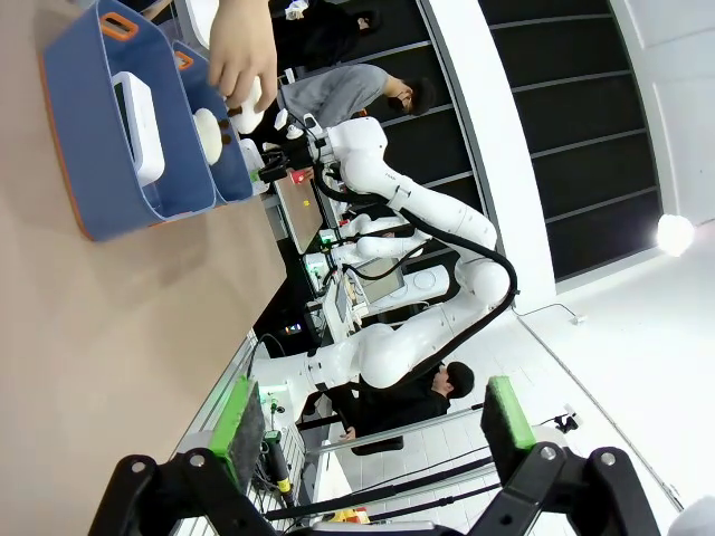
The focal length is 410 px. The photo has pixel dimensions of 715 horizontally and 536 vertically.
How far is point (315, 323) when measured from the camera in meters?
2.43

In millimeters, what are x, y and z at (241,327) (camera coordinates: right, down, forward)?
(-213, 99, 726)

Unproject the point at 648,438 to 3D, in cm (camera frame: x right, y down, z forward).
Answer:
(193.8, 109.1, 203.3)

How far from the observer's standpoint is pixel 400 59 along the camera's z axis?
4.17 meters

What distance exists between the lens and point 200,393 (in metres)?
0.51

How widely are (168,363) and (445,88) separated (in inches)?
179.00

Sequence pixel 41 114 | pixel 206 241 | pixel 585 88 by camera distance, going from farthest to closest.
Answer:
1. pixel 585 88
2. pixel 206 241
3. pixel 41 114

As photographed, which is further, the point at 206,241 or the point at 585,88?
the point at 585,88

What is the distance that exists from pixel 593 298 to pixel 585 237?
0.83 metres

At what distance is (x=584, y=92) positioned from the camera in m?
3.88

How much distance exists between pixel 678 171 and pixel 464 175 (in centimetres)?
273.3

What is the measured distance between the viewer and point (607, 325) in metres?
3.46

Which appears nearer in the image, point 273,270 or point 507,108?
point 273,270

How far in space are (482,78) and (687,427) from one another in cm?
390.0

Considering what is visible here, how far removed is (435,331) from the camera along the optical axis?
0.92 meters

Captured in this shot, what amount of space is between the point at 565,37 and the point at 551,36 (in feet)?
0.63

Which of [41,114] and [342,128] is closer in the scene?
[41,114]

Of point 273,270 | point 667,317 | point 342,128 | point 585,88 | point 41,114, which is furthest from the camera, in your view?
point 585,88

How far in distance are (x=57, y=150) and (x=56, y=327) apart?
192mm

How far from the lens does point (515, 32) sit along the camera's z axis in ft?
12.38

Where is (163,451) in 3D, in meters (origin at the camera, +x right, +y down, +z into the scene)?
(-0.215, 0.198, 0.386)

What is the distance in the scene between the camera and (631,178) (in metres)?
4.11

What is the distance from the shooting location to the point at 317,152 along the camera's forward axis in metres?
0.91
